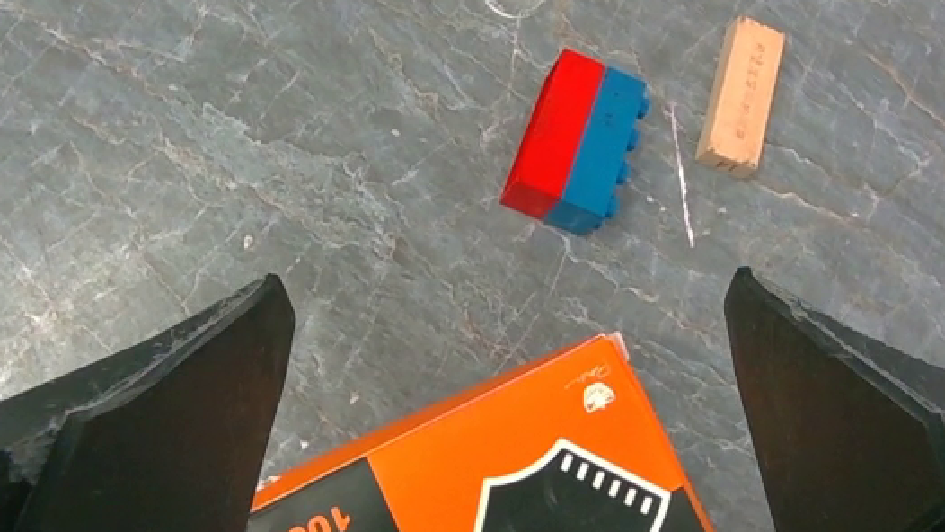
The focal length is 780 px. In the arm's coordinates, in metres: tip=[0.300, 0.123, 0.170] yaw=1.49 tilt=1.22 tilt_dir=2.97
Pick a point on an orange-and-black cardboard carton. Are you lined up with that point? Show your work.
Orange-and-black cardboard carton: at (505, 516)
Going straight down, the gripper lands at: (413, 379)
Gap right in the image ≈ 0.024 m
Gap up in the image ≈ -0.047 m
Image right, in the arm's axes = (cos(yaw), sin(yaw)) = (cos(1.49), sin(1.49)) = (0.081, 0.997)
Image up, in the arm's axes = (-sin(yaw), cos(yaw)) = (-0.997, 0.081)
Move = gap right · image right + gap up · image up = 0.024 · (0.081, 0.997) + (-0.047) · (-0.997, 0.081) = (0.049, 0.020) m
Target = tip + move = (0.300, 0.123) + (0.049, 0.020) = (0.349, 0.143) m
Distance to move = √(0.049² + 0.020²) = 0.053 m
Lined up (within 0.02 m)? 0.053 ≥ 0.02, so no
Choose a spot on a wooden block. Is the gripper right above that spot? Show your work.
Wooden block: at (733, 135)
Going straight down, the gripper lands at: (413, 379)
Gap right in the image ≈ 0.137 m
Gap up in the image ≈ 0.107 m
Image right, in the arm's axes = (cos(yaw), sin(yaw)) = (cos(1.49), sin(1.49)) = (0.081, 0.997)
Image up, in the arm's axes = (-sin(yaw), cos(yaw)) = (-0.997, 0.081)
Move = gap right · image right + gap up · image up = 0.137 · (0.081, 0.997) + 0.107 · (-0.997, 0.081) = (-0.096, 0.145) m
Target = tip + move = (0.300, 0.123) + (-0.096, 0.145) = (0.204, 0.268) m
Distance to move = √((-0.096)² + 0.145²) = 0.174 m
Lined up (within 0.02 m)? 0.174 ≥ 0.02, so no
